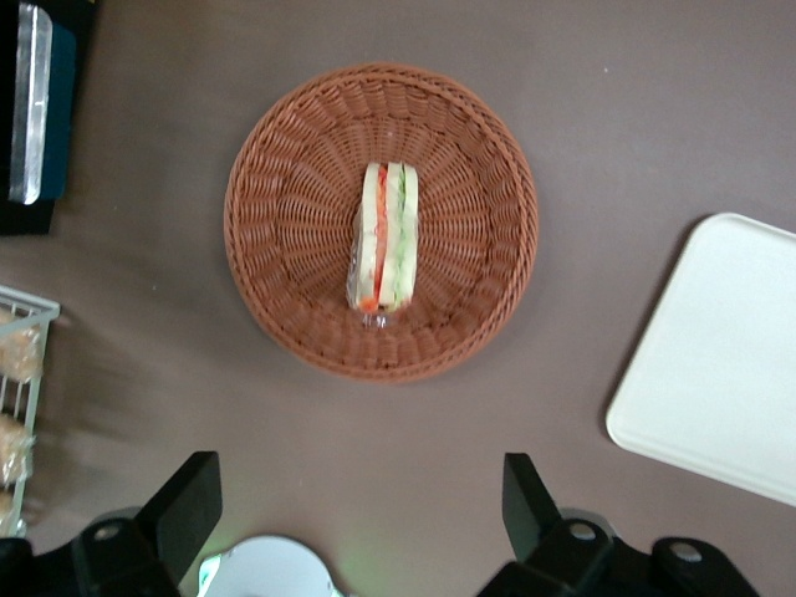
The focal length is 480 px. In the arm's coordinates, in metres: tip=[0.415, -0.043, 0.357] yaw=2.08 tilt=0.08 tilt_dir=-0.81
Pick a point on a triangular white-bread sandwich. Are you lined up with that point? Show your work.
Triangular white-bread sandwich: at (388, 212)
Where the gripper would land: (412, 294)
Offset right in the picture ≈ -0.018 m
Offset up in the picture ≈ 0.083 m
Picture right, in the arm's axes = (cos(yaw), sin(yaw)) = (cos(2.08), sin(2.08)) = (-0.487, 0.873)
Picture up, in the arm's axes = (-sin(yaw), cos(yaw)) = (-0.873, -0.487)
Move = offset right × picture right + offset up × picture up = -0.018 × (-0.487, 0.873) + 0.083 × (-0.873, -0.487) = (-0.064, -0.056) m
Goal = tip + move = (0.415, -0.043) + (-0.064, -0.056) = (0.351, -0.099) m
Length of the move = √((-0.064)² + (-0.056)²) = 0.085 m
Lined up (within 0.02 m)? 0.085 ≥ 0.02, so no
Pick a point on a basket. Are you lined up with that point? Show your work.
Basket: at (294, 192)
Where the gripper would land: (412, 294)
Offset right in the picture ≈ -0.119 m
Offset up in the picture ≈ 0.104 m
Picture right, in the arm's axes = (cos(yaw), sin(yaw)) = (cos(2.08), sin(2.08)) = (-0.487, 0.873)
Picture up, in the arm's axes = (-sin(yaw), cos(yaw)) = (-0.873, -0.487)
Move = offset right × picture right + offset up × picture up = -0.119 × (-0.487, 0.873) + 0.104 × (-0.873, -0.487) = (-0.033, -0.155) m
Goal = tip + move = (0.415, -0.043) + (-0.033, -0.155) = (0.382, -0.198) m
Length of the move = √((-0.033)² + (-0.155)²) = 0.158 m
Lined up (within 0.02 m)? 0.158 ≥ 0.02, so no
